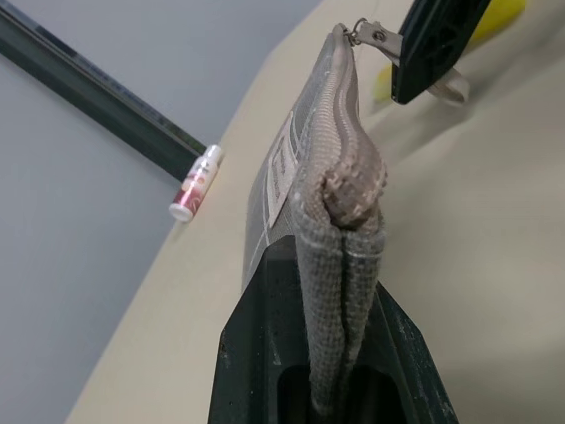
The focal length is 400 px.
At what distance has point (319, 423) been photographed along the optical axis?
2.41 inches

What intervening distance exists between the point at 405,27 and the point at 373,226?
170 millimetres

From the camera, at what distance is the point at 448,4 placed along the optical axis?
6.93 inches

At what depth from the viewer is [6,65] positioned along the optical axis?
823 millimetres

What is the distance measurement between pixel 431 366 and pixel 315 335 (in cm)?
2.1

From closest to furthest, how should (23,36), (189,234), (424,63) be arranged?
(424,63), (189,234), (23,36)

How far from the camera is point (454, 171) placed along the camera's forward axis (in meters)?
0.203

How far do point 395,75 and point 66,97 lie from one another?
873 mm

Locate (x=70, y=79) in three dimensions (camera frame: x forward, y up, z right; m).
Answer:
(0.840, 0.291, -0.465)

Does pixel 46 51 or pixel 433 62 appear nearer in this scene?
pixel 433 62

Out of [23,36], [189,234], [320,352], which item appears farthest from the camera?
[23,36]

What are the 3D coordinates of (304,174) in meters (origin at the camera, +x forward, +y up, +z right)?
(0.064, 0.006, 0.003)

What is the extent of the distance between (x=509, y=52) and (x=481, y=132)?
0.058m

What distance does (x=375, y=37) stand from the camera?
0.659 ft

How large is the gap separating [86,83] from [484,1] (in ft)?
2.896

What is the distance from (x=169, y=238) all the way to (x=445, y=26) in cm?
52.4

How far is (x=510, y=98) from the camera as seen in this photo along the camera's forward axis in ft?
0.659

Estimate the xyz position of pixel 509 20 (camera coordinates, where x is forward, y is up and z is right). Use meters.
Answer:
(0.239, 0.115, 0.136)

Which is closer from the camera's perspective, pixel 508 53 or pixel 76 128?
pixel 508 53

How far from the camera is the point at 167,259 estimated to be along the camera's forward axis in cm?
56.5

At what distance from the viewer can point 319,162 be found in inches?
2.53

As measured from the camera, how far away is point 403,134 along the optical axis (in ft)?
0.852

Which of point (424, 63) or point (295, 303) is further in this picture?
point (424, 63)
